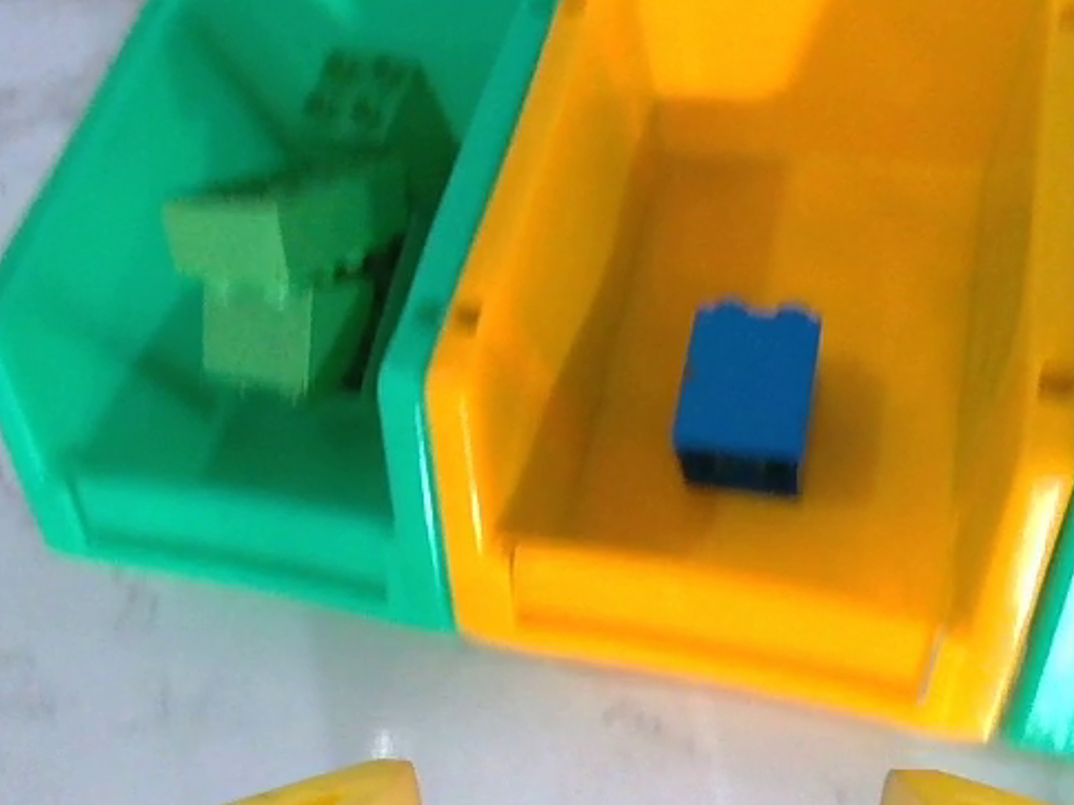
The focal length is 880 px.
Calculate the distance from the yellow-orange bin at (835, 125) to the adjoining green bin at (331, 466). 18.0 centimetres
How wide must the gripper open to fit around the blue lego? 3.1 centimetres
Measure the blue lego for me, longest side. 4.5 centimetres
